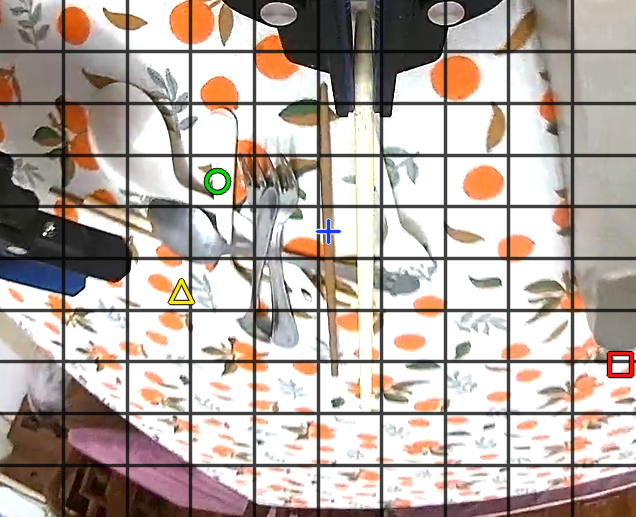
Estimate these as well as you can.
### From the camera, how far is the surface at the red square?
Roughly 11.9 inches from the viewpoint.

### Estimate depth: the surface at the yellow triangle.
I'd say 12.2 inches.

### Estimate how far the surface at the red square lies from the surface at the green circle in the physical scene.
Roughly 12.9 inches.

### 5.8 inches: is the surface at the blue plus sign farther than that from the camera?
yep

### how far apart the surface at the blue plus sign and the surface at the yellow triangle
They're about 5.0 inches apart.

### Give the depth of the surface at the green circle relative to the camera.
9.0 inches, roughly.

